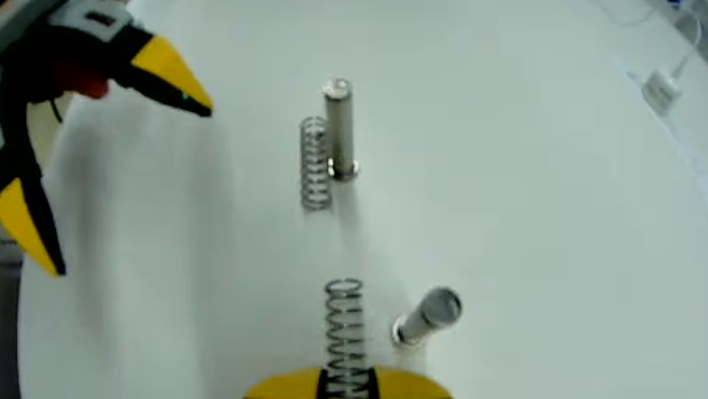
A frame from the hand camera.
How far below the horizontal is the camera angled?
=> 60°
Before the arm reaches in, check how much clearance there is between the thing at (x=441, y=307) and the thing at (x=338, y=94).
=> 3 inches
